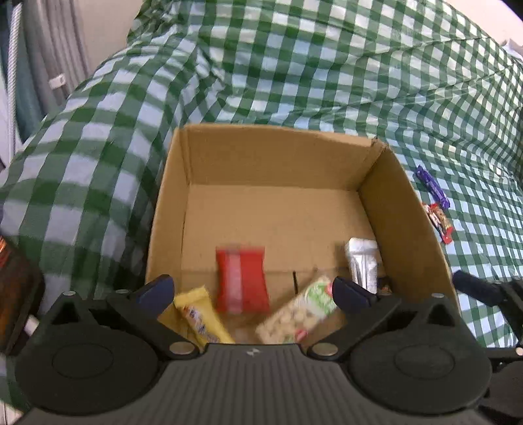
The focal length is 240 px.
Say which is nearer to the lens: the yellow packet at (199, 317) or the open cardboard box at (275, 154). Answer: The yellow packet.
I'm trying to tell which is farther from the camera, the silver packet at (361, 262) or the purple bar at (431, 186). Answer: The purple bar.
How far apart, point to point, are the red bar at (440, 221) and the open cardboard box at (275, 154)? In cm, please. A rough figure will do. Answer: 37 cm.
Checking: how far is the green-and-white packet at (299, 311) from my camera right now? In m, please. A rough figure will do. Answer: 0.23 m.
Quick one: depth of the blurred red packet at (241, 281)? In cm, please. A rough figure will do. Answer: 26 cm.
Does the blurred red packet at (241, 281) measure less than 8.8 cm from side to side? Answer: Yes.
